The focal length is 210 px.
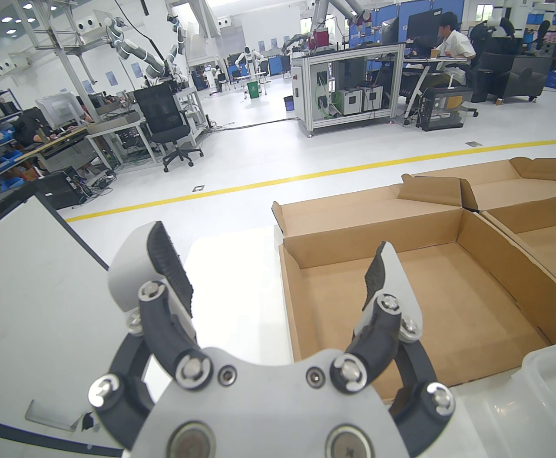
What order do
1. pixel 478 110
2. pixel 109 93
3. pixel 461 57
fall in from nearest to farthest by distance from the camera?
pixel 461 57
pixel 478 110
pixel 109 93

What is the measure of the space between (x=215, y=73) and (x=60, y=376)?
23.807 ft

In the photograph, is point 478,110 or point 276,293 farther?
point 478,110

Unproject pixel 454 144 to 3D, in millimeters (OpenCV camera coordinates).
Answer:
(1966, -939, 2095)

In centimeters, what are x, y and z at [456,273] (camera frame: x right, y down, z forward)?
(29.3, 6.5, 31.2)

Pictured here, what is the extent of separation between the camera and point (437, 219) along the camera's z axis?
0.341 m

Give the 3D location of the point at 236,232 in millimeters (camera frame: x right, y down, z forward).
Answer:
(-80, 1, 498)

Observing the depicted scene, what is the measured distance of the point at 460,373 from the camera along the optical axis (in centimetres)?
21.5

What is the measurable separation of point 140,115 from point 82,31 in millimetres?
1847

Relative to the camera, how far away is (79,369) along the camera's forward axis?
0.378 meters

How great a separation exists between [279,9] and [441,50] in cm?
448.4

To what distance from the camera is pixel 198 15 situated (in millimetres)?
4692

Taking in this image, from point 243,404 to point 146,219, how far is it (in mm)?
2300

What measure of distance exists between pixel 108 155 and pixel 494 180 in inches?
179.67

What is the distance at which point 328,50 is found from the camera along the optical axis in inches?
94.53

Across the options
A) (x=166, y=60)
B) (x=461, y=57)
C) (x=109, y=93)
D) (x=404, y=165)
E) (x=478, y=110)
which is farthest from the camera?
(x=109, y=93)

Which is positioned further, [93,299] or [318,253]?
[93,299]

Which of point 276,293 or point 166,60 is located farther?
point 166,60

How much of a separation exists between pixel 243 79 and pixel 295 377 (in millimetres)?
7504

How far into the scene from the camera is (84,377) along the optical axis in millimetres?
379

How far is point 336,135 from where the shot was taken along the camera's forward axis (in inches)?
108.56

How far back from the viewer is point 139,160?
11.309ft

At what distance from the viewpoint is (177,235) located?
1.714m
